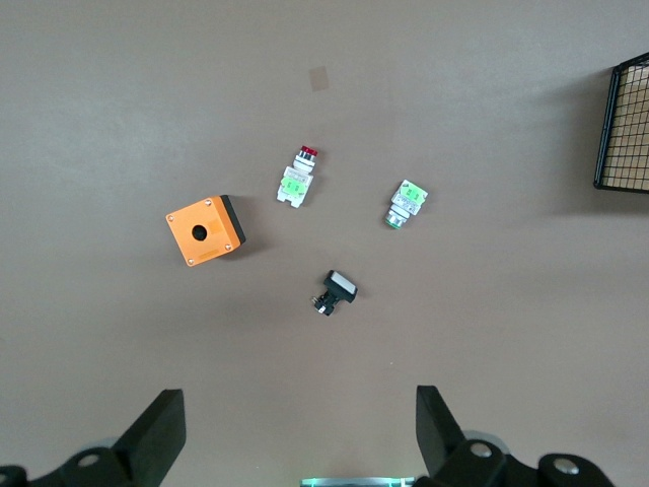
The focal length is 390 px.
is the orange box at <206, 228> on the gripper's right side
Write 1 for yes and 0 for no. -> 0
if the hand moves 51 cm straight ahead, does it still fall short of the orange box at <206, 228>
Write 1 for yes and 0 for no. -> 0
